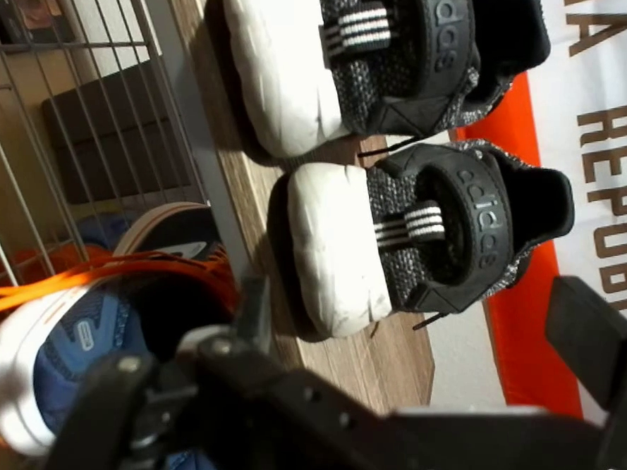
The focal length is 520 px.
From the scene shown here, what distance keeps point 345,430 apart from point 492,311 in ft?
2.767

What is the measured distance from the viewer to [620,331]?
126mm

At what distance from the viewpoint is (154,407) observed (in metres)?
0.106

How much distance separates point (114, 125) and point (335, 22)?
76.9 centimetres

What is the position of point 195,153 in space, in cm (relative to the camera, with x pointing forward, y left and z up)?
(22.8, 5.2, 3.6)

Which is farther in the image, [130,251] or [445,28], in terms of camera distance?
[130,251]

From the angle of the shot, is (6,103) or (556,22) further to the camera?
(6,103)

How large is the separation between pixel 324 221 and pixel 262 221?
0.106ft

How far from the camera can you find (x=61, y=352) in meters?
0.297

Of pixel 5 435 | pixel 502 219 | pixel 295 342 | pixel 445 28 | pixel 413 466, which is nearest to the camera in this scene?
pixel 413 466

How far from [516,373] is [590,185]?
343mm

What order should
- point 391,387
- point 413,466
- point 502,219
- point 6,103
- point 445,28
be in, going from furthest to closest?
point 6,103
point 391,387
point 502,219
point 445,28
point 413,466

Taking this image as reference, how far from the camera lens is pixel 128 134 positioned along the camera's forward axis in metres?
0.860

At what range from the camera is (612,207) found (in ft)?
2.433

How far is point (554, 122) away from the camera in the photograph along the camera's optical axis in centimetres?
73.6

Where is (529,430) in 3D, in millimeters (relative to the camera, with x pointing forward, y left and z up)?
(91, -38, -34)

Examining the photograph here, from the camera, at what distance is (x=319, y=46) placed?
0.191 m

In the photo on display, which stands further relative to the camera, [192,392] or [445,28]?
[445,28]

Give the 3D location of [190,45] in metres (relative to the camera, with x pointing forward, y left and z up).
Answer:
(0.211, 0.050, 0.077)

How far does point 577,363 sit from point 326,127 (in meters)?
0.124

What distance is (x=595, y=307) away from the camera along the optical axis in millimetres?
135

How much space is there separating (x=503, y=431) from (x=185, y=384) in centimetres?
6.4

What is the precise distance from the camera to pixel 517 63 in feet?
0.878
